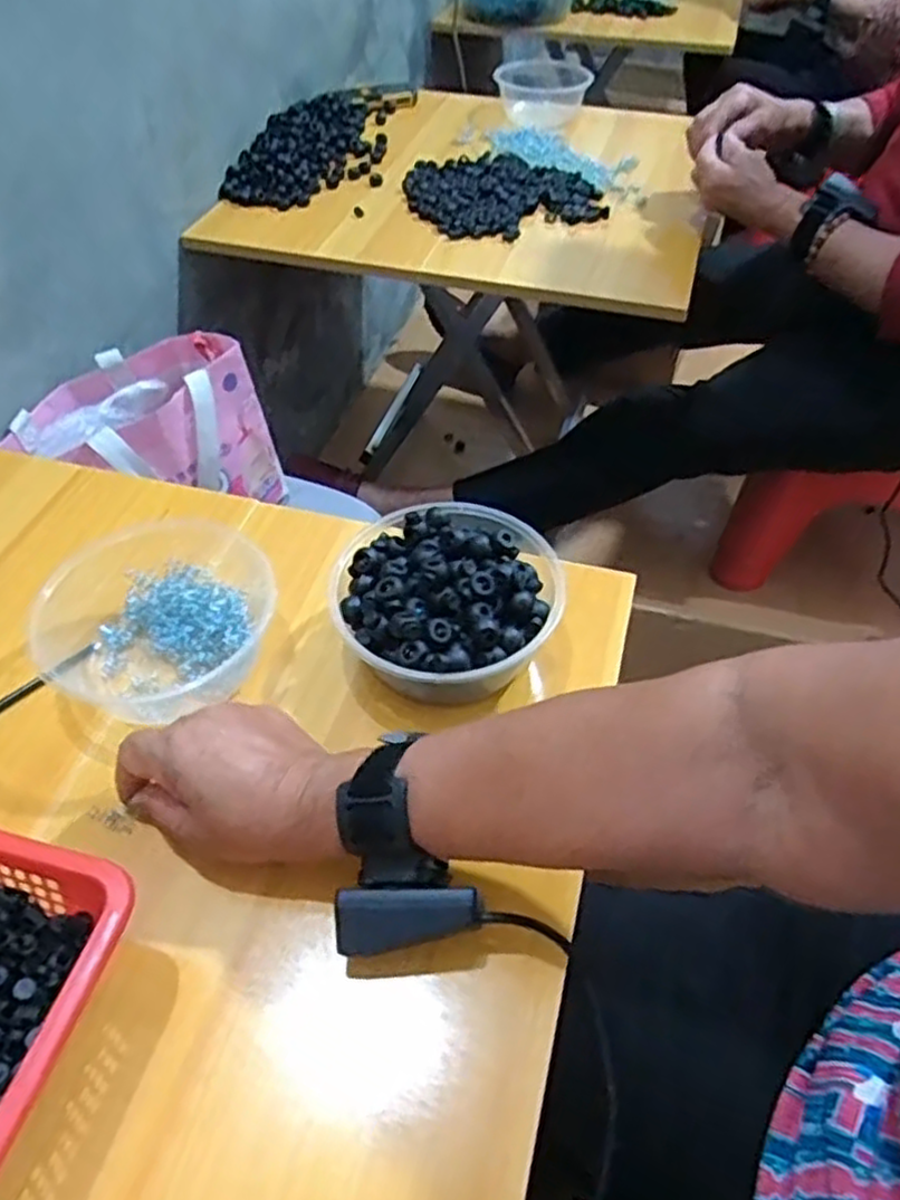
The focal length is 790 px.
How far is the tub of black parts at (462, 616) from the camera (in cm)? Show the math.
Edge pixels: (330, 599), (565, 599)
Real size ~ 15.0 cm
Apparent size = 565 - 330 = 235 px
Depth = focal length * real size / apparent size = 790 * 15.0 / 235 = 50.4 cm
